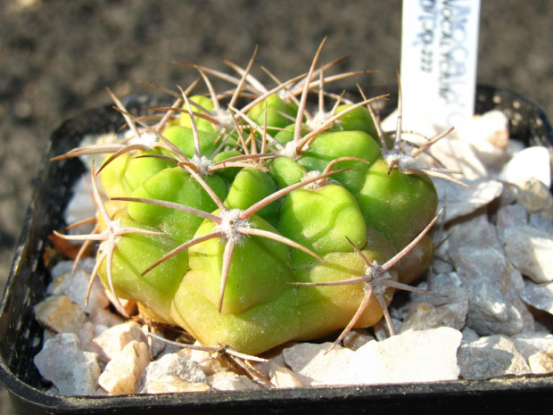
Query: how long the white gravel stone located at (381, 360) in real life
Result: 0.9 inches.
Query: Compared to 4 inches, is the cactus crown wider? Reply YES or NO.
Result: NO.
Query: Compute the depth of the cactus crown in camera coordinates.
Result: 4.7 inches.
